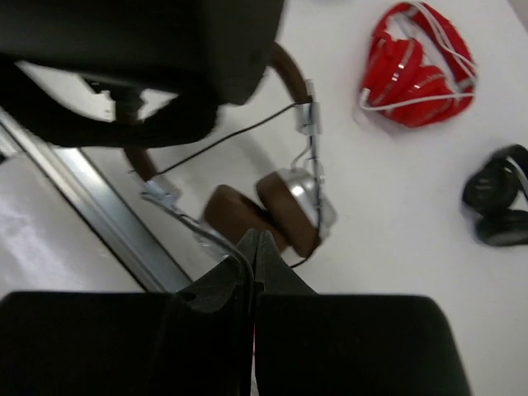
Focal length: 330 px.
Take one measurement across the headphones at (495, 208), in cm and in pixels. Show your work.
Physical size ≈ 13.7 cm
Endpoints: (495, 153), (495, 246)
Size in pixels = 246 - 153 = 93 px
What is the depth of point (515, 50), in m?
0.549
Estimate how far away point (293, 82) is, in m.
0.238
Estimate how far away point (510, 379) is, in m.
0.475
